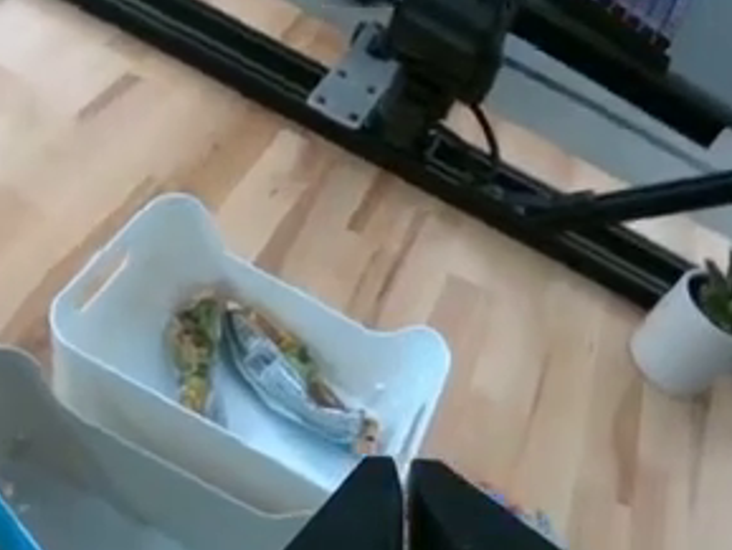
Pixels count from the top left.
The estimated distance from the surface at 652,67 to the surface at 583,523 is 558mm.
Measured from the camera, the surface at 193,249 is 496mm away.
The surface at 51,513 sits 387mm from the camera.
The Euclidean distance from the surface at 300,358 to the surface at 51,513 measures 174mm.
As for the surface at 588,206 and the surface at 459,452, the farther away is the surface at 588,206.
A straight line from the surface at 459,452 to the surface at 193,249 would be 213mm long.
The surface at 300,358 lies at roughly 501mm from the camera.
